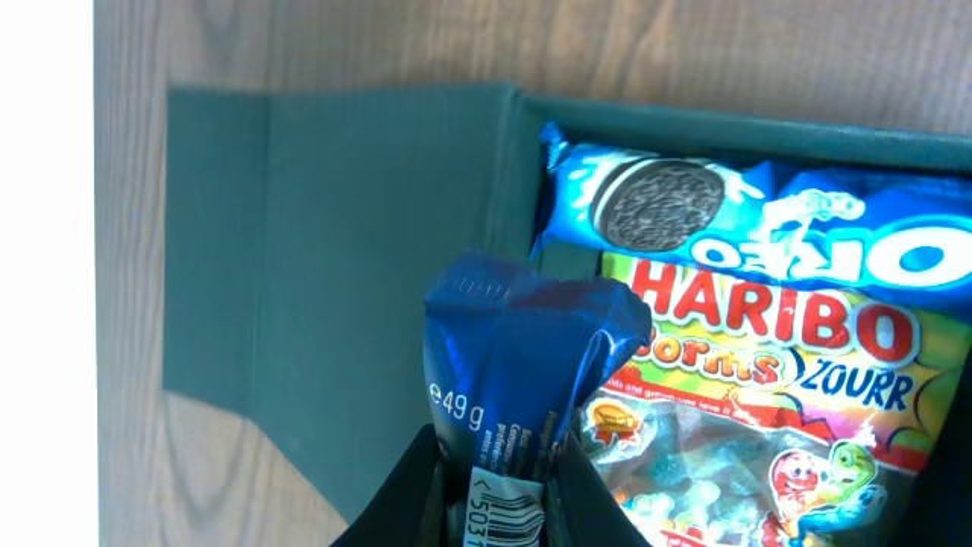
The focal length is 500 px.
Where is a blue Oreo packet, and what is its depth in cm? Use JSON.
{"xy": [861, 230], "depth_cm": 16.6}
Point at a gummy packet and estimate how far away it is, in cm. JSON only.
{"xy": [761, 426], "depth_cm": 19.5}
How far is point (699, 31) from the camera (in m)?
0.210
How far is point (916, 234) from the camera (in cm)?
16.1
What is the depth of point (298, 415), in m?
0.267
